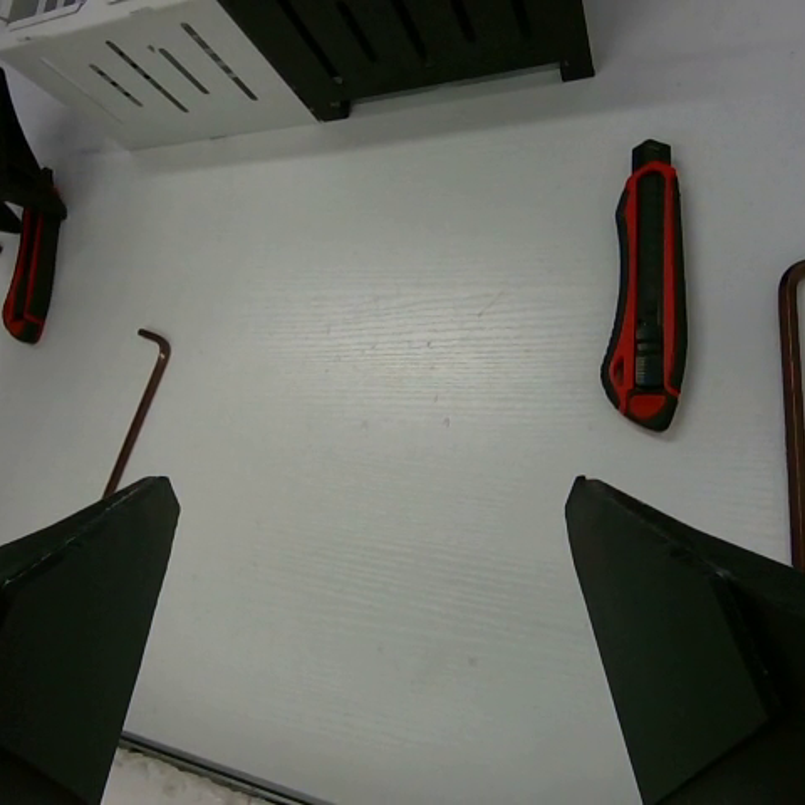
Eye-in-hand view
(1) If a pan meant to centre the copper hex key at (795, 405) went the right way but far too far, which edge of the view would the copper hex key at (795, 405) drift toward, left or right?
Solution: left
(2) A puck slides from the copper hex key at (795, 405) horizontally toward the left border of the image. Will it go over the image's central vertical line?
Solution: yes
